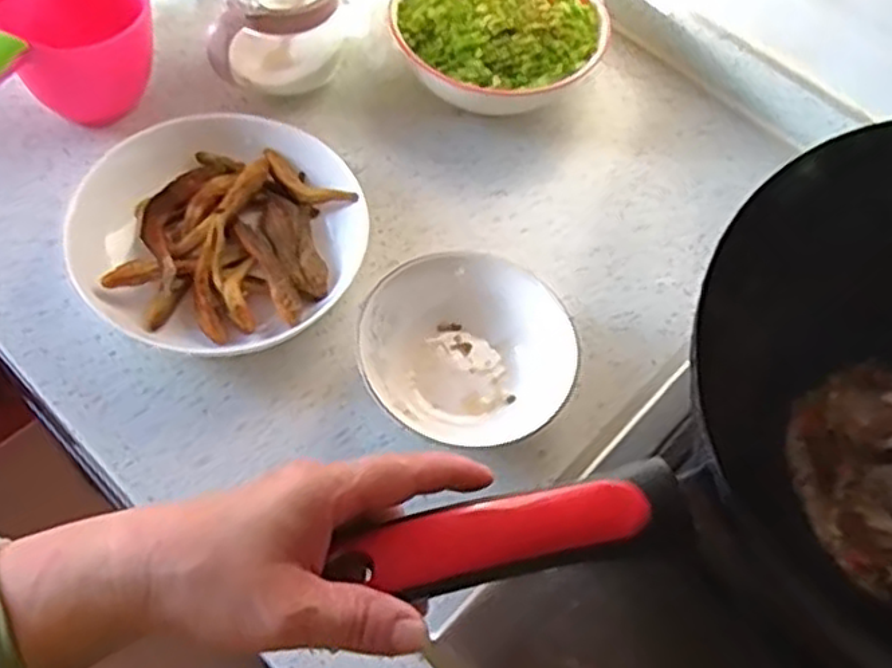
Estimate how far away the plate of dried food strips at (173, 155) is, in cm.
58.6
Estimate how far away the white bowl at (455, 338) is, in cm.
54.5
